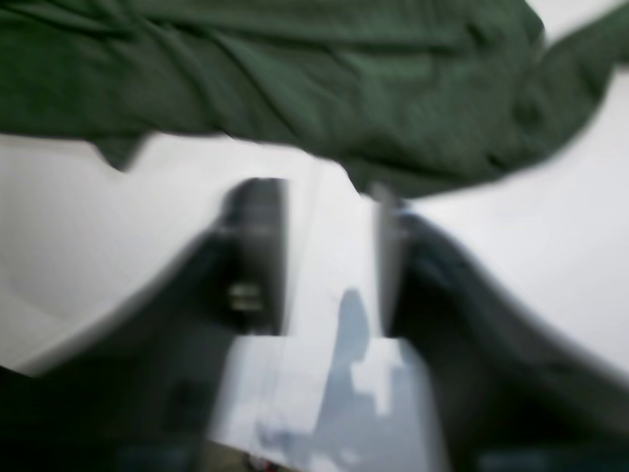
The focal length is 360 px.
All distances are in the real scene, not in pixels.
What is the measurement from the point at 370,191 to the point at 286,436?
0.183 meters

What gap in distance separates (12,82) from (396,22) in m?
0.331

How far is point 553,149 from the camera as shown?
0.735 ft

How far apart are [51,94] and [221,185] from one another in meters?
0.179

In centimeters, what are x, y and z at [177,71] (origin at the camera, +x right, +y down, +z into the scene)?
(-11.1, -13.4, 29.7)

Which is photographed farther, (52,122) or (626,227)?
(52,122)

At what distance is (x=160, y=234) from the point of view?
0.299 metres

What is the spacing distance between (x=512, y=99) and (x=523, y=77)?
0.017 m

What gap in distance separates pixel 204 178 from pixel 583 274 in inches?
10.84

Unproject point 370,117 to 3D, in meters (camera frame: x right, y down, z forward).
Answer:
(0.040, -0.085, 0.256)

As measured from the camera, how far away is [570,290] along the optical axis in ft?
0.714

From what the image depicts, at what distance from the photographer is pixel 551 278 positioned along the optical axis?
22.1cm

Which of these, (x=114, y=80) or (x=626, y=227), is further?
(x=114, y=80)

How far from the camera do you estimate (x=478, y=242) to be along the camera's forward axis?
0.234 metres

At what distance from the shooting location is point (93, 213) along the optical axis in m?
0.317

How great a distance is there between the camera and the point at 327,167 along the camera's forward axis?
0.265 m

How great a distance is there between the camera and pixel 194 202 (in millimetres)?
292

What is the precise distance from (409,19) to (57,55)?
0.968ft

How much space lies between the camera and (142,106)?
0.996ft

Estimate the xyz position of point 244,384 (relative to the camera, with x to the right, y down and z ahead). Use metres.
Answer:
(-0.051, 0.110, 0.267)
